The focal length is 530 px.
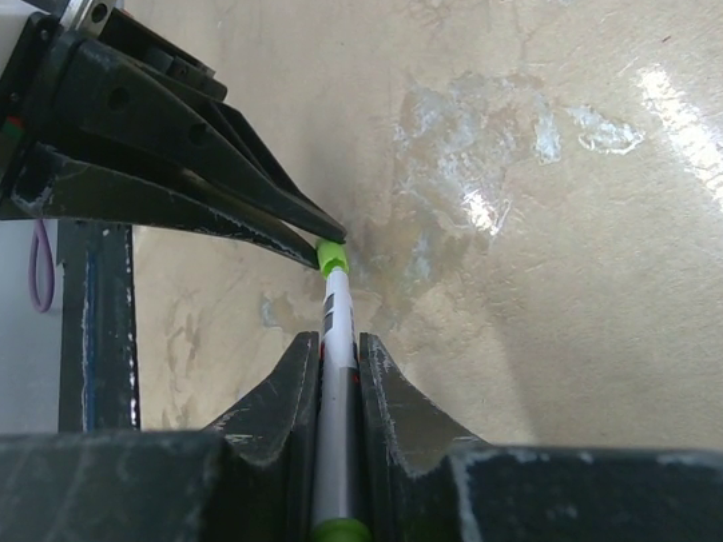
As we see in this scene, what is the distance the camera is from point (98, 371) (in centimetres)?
39.7

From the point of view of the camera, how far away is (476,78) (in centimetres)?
23.8

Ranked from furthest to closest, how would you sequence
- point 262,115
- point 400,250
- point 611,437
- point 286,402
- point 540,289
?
point 262,115, point 400,250, point 540,289, point 611,437, point 286,402

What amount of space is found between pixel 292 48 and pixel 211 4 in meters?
0.144

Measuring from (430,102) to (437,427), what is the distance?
0.199m

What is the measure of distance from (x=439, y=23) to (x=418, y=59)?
19 millimetres

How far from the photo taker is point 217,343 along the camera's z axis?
317 mm

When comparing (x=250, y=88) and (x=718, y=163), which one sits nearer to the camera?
(x=718, y=163)

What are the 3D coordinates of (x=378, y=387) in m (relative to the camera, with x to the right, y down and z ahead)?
(0.003, 0.023, 0.104)

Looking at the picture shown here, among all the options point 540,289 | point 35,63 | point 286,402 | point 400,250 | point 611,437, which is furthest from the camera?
point 400,250

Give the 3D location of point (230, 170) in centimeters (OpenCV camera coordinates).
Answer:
(-4.8, -3.7, 19.1)

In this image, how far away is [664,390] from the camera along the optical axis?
6.39 inches

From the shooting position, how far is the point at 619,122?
0.192 metres

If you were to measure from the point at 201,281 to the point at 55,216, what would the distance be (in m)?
0.188

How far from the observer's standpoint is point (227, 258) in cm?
33.1

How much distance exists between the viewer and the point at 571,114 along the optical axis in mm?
204

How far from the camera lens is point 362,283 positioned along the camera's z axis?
25.3cm

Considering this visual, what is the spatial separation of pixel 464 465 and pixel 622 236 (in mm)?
169

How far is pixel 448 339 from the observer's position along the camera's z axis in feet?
0.707

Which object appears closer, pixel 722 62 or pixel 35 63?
pixel 35 63

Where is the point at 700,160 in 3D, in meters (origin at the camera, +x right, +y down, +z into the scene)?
(0.109, -0.035, 0.172)

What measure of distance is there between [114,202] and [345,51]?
0.183 metres
